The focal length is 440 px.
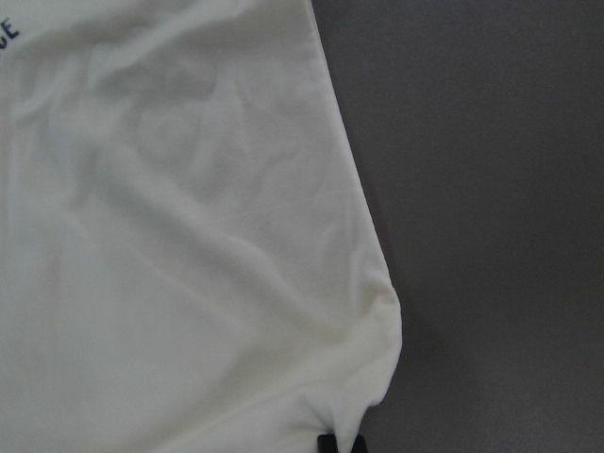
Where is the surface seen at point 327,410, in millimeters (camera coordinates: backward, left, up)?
(-166, -9, -70)

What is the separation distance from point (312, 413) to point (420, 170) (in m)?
0.10

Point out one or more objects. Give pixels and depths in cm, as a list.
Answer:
- cloth (188, 236): 18.8 cm

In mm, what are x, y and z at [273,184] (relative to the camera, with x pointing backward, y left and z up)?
(-183, 13, 17)

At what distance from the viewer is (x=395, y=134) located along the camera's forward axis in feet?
0.58

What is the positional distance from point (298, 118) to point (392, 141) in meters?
0.04

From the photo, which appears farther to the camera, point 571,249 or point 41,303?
point 41,303

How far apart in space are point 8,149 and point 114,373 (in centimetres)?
11.1

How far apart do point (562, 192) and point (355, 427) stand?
0.12 m

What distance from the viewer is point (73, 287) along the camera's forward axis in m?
0.20

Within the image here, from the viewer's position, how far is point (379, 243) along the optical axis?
0.18 m

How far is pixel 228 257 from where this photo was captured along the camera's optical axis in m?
0.19

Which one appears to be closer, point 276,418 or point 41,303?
point 276,418

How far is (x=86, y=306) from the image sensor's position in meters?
0.20

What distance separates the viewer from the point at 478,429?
182 millimetres

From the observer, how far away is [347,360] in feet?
0.58

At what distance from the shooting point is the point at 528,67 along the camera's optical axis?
0.17 meters
